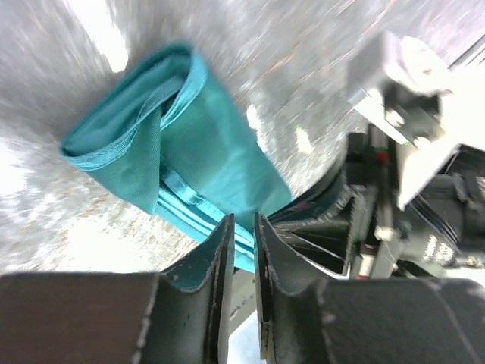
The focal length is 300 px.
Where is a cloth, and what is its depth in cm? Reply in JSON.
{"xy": [169, 143], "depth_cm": 17.4}
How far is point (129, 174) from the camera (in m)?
0.153
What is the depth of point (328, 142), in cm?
31.6
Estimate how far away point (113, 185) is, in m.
0.152
